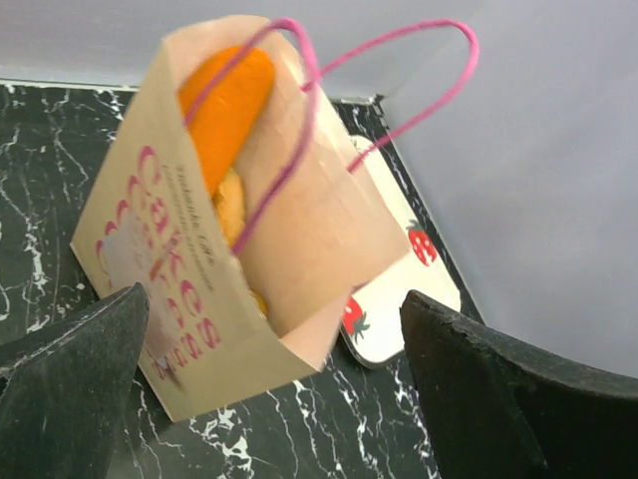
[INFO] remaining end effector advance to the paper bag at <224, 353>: 30 mm
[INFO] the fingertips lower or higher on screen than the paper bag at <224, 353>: higher
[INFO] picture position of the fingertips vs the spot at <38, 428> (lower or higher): higher
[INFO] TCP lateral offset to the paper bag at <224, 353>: left 29 mm
